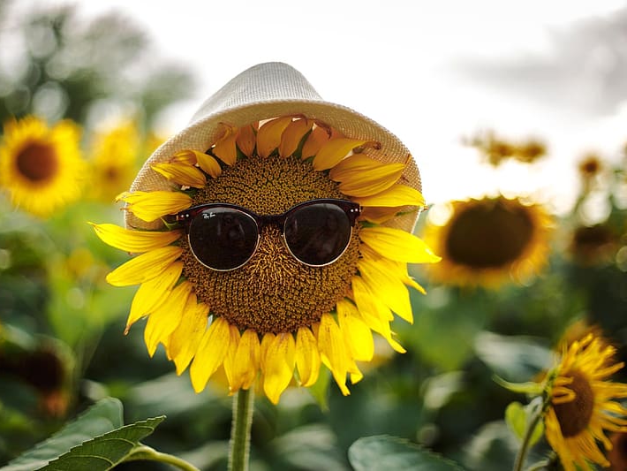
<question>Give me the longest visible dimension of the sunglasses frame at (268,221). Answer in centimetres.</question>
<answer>14.7 centimeters</answer>
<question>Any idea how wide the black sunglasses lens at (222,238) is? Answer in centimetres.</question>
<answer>5.0 centimeters</answer>
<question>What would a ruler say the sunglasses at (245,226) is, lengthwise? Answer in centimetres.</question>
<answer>14.3 centimeters</answer>
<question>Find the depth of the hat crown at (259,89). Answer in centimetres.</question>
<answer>59.0 centimeters</answer>
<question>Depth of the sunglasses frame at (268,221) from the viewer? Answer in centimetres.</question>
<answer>61.4 centimeters</answer>
